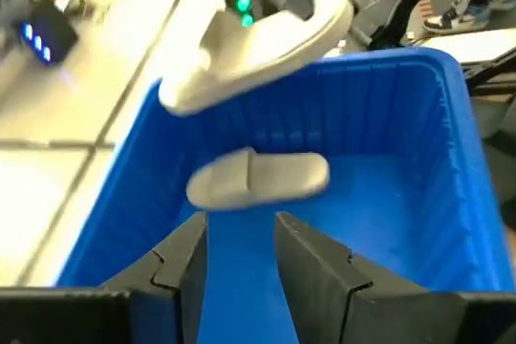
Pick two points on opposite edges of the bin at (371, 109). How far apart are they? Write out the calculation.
Physical size: about 44.2 cm
Opposite edges: (80, 236), (489, 172)
Size in pixels = sqrt((489 - 80)^2 + (236 - 172)^2) = 414 px
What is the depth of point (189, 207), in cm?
58.6
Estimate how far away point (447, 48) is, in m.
0.538
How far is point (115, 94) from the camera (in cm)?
243.8
